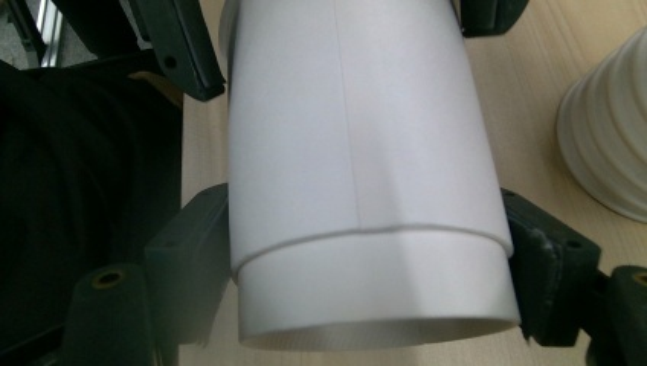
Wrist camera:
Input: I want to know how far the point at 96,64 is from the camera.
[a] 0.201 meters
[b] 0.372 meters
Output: b
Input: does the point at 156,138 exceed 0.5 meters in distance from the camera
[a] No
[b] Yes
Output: a
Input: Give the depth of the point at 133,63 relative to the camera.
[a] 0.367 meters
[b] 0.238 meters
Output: a
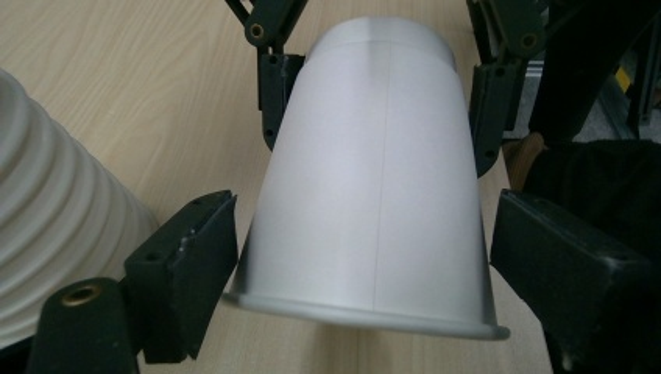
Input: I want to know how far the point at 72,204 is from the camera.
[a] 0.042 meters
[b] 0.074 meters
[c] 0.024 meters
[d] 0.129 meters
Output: d
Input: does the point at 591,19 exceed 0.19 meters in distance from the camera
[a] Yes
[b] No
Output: a
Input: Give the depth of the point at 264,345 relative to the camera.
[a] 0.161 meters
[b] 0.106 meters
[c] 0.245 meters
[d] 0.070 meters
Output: a
